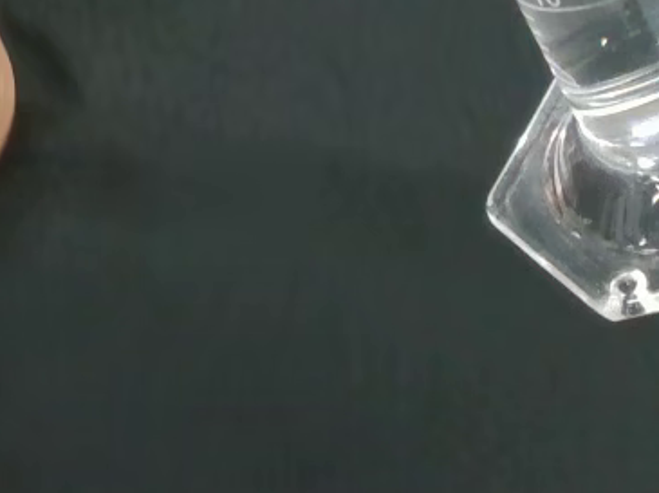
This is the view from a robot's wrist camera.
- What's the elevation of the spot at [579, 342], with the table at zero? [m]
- 0.000 meters.
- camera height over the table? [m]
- 0.255 meters.
